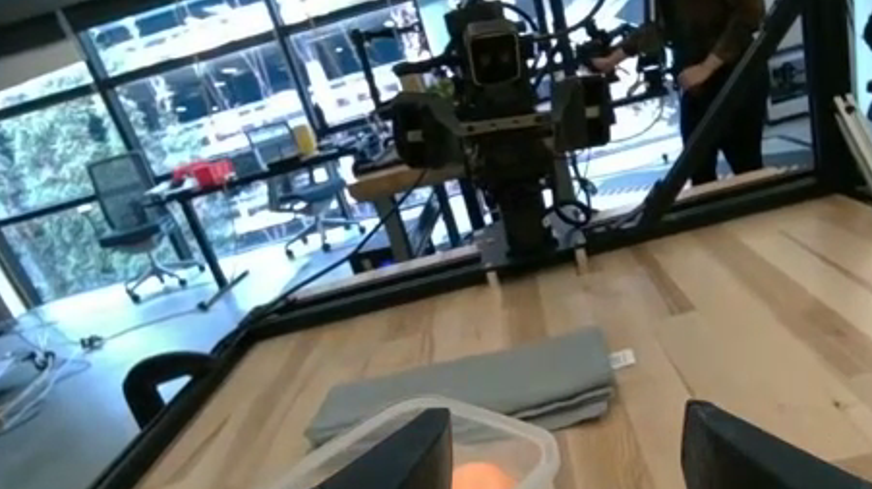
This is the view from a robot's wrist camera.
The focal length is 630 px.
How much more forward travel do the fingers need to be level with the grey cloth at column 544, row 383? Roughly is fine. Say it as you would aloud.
thirty-four centimetres
